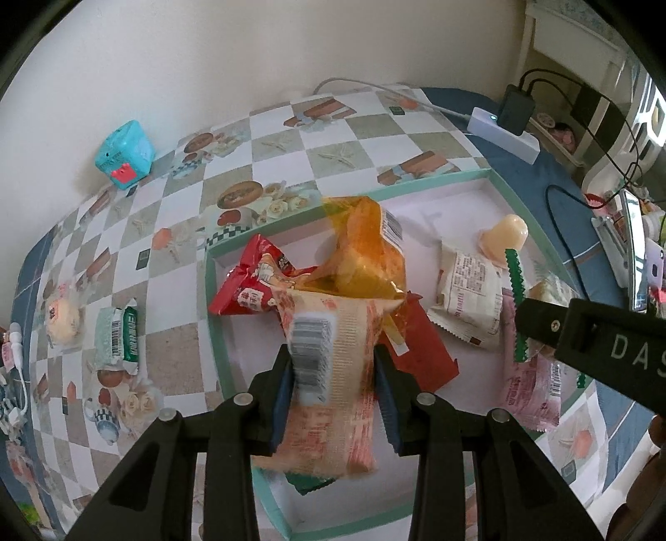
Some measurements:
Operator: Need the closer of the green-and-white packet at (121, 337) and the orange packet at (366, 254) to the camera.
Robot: the orange packet
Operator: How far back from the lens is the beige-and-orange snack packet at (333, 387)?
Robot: approx. 10.4cm
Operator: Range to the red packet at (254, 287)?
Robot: approx. 15.6cm
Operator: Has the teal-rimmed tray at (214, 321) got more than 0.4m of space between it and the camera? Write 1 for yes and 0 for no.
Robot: 0
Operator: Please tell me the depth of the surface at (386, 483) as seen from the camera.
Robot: approx. 13.8cm
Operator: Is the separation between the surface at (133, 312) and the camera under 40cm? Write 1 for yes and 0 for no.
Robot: 1
